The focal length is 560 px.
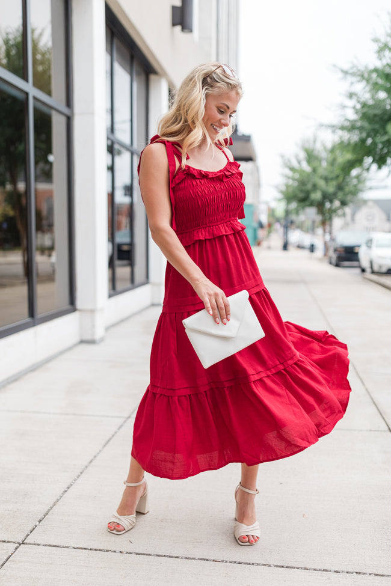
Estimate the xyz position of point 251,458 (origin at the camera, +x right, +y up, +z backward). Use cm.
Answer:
(23, -67, -227)

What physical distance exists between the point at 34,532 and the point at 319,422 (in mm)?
1357

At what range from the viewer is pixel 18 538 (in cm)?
246

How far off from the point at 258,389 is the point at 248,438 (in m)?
0.20

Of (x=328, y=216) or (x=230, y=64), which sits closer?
(x=230, y=64)

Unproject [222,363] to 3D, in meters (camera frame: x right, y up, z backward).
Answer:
(0.11, -0.29, -2.31)

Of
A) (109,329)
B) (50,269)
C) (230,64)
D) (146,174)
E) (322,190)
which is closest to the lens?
(146,174)

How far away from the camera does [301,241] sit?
192ft

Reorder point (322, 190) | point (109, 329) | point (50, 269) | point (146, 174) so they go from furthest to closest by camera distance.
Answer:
point (322, 190) → point (50, 269) → point (109, 329) → point (146, 174)

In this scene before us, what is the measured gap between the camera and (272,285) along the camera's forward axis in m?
14.6

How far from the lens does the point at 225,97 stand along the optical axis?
2.28 m

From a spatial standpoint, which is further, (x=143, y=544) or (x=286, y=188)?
(x=286, y=188)

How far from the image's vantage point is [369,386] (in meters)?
5.05

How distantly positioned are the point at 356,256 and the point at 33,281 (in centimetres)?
2052

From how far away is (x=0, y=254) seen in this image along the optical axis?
88.6 feet

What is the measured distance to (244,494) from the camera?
8.25 feet

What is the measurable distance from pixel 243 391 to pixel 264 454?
0.86 feet

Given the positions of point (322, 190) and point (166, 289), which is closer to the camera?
point (166, 289)

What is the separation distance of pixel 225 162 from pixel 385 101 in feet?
46.0

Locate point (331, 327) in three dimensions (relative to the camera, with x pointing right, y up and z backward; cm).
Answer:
(193, -50, -798)

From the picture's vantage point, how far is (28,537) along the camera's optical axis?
2471 millimetres

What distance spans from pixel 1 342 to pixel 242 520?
3.01m

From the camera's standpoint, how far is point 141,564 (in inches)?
89.8
